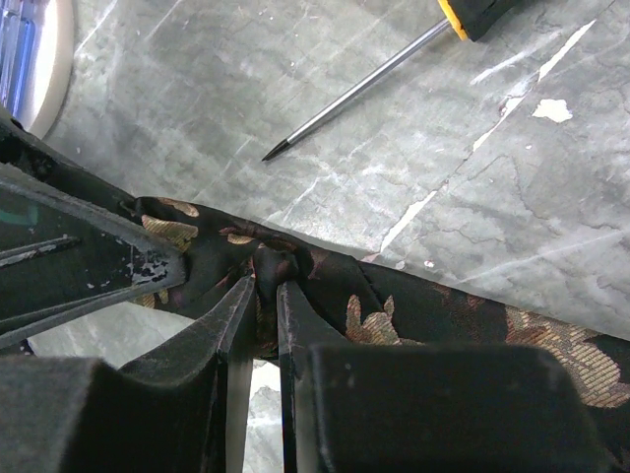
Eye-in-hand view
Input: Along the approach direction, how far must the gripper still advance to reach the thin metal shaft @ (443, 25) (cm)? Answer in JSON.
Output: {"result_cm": 4.6}
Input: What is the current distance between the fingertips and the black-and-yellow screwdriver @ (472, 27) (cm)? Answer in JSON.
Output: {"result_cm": 10.0}
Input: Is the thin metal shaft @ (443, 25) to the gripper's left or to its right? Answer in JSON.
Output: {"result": "right"}
